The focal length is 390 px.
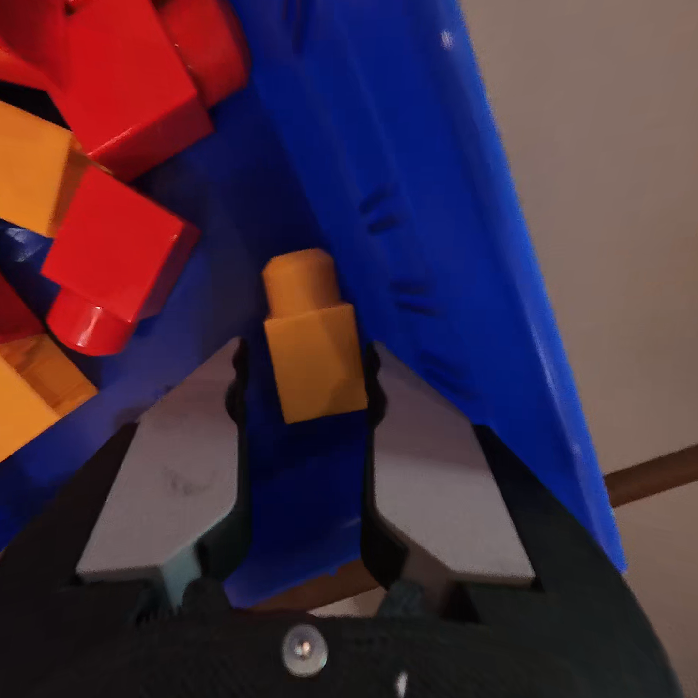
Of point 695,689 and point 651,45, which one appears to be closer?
point 651,45

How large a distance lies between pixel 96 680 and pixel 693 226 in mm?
245

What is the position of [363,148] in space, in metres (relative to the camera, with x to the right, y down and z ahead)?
(0.002, -0.046, 0.095)

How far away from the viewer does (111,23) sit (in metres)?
0.108

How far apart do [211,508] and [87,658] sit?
2.7cm

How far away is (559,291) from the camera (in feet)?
0.603

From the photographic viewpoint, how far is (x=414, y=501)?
0.074 meters

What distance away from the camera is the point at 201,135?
0.141 meters

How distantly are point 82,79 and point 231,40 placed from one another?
44 mm

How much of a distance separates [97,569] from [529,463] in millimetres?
91

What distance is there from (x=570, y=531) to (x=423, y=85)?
79mm

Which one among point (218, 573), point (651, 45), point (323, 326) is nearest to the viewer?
point (218, 573)

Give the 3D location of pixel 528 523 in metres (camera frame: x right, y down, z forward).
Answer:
(0.032, 0.032, 0.072)

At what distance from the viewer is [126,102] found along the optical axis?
0.111 metres

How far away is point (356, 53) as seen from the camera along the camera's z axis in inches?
3.17

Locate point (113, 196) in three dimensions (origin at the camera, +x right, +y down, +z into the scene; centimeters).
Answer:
(-7.2, -4.6, 11.5)

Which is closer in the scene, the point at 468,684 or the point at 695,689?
the point at 468,684

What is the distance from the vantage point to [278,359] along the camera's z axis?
133 mm

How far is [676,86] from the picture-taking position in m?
0.175

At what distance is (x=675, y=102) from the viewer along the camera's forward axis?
17.6 centimetres

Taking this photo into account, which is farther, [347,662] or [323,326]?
[323,326]

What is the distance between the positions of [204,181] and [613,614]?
165 millimetres

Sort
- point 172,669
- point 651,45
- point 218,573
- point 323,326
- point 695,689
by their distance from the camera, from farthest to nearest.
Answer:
1. point 695,689
2. point 651,45
3. point 323,326
4. point 218,573
5. point 172,669
